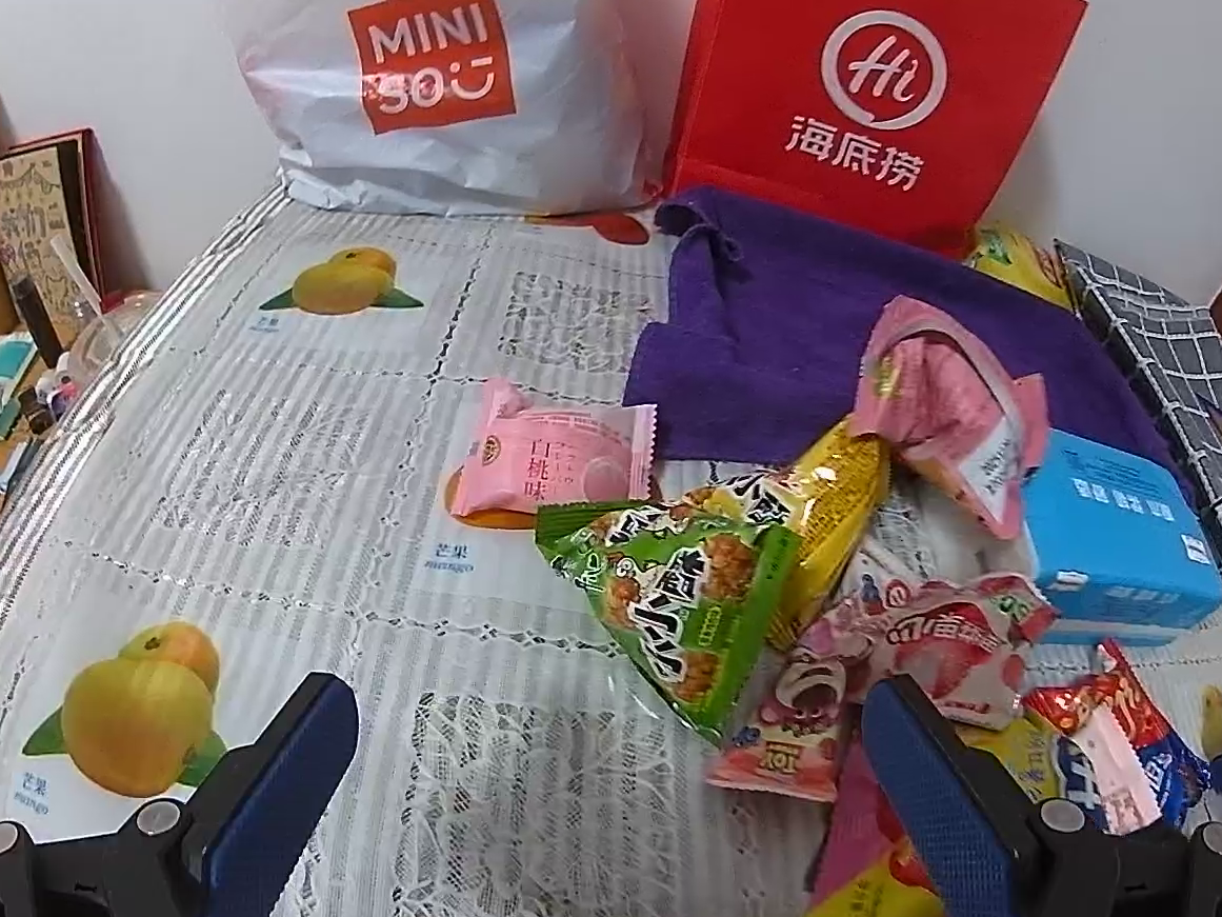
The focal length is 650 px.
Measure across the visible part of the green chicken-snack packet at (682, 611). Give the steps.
Actual size ≈ 6.8 cm
Edge pixels: (550, 563), (764, 641)
Size in pixels = √((764 - 550)² + (641 - 563)²) = 228 px
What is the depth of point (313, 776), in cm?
8.8
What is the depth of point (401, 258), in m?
0.34
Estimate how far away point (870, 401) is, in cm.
20.8
